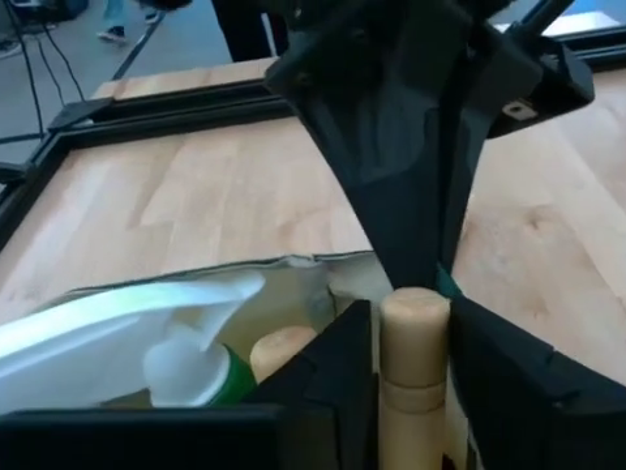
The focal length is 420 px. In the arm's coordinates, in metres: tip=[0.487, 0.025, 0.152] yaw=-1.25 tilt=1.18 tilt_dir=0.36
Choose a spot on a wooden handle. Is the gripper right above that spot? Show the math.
Wooden handle: pixel (412, 346)
Going straight down, the gripper lands at: (406, 313)
Error right in the picture ~ 0.001 m
Error up in the picture ~ -0.014 m
Picture right, in the arm's axes = (cos(yaw), sin(yaw)) = (cos(-1.25), sin(-1.25)) = (0.315, -0.949)
Picture up, in the arm's axes = (-sin(yaw), cos(yaw)) = (0.949, 0.315)
Move = error right * picture right + error up * picture up = 0.001 * (0.315, -0.949) + (-0.014) * (0.949, 0.315) = (-0.013, -0.005) m
Goal = tip + move = (0.487, 0.025) + (-0.013, -0.005) = (0.474, 0.020) m
Length of the move = sqrt((-0.013)**2 + (-0.005)**2) = 0.014 m
Lined up (within 0.02 m)? 0.014 < 0.02, so yes
